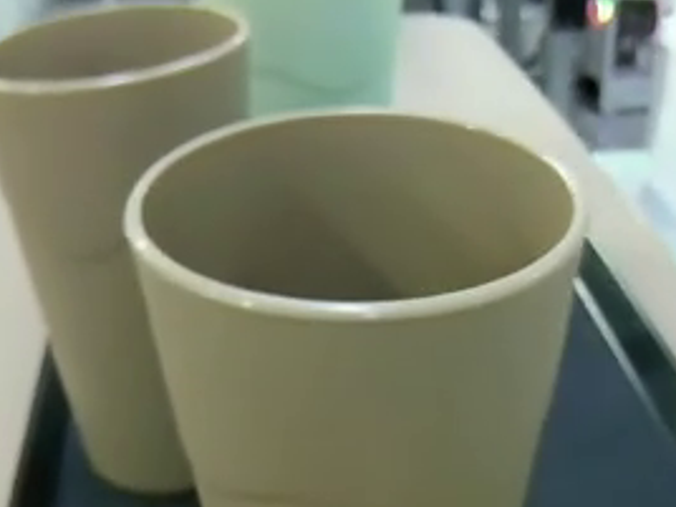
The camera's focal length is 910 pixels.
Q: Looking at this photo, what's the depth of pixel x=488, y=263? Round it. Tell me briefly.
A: Roughly 8 in from the viewpoint.
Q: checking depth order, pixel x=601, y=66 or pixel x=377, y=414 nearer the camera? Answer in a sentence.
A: That would be pixel x=377, y=414.
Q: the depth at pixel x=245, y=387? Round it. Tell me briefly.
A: 6 in, roughly.
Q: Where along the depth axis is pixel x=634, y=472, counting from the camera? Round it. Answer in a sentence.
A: I'd say 13 in.
